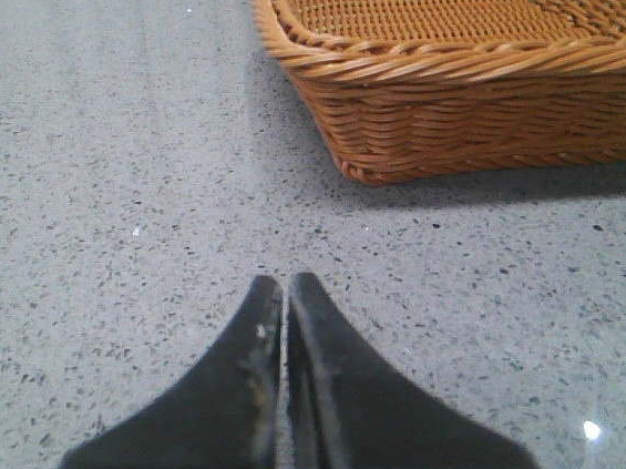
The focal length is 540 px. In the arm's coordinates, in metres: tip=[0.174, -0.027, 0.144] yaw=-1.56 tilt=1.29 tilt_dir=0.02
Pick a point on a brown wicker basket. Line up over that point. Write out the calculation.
Brown wicker basket: pixel (458, 105)
Spot straight below the gripper: (275, 438)
Gap right in the picture ≈ 0.060 m
Gap up in the picture ≈ 0.092 m
Picture right, in the arm's axes = (cos(yaw), sin(yaw)) = (cos(-1.56), sin(-1.56)) = (0.011, -1.000)
Picture up, in the arm's axes = (-sin(yaw), cos(yaw)) = (1.000, 0.011)
Move = gap right × picture right + gap up × picture up = 0.060 × (0.011, -1.000) + 0.092 × (1.000, 0.011) = (0.093, -0.059) m
Target = tip + move = (0.174, -0.027) + (0.093, -0.059) = (0.267, -0.086) m
Distance to move = √(0.093² + (-0.059)²) = 0.110 m
Lined up already (within 0.02 m)? 0.110 ≥ 0.02, so no
